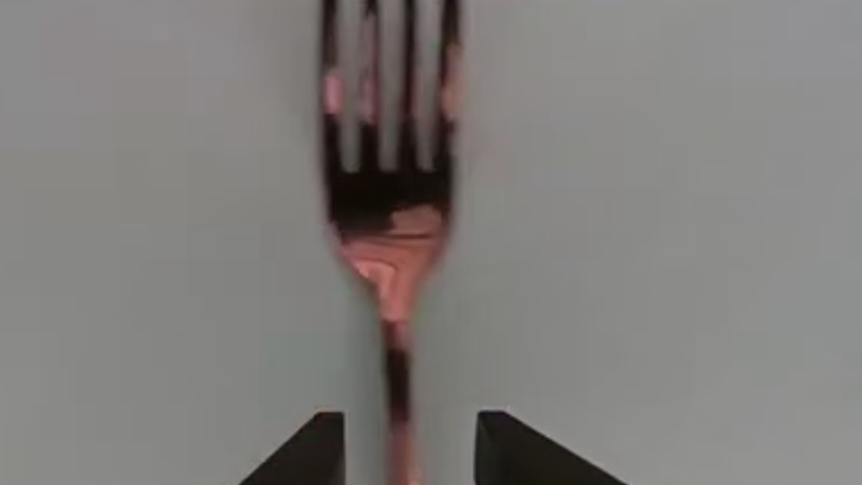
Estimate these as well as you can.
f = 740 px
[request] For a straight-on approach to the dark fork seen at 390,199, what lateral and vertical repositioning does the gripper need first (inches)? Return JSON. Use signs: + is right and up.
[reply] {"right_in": 0.0, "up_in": 1.1}
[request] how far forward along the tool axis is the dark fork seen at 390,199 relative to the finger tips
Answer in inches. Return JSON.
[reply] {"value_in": 1.4}
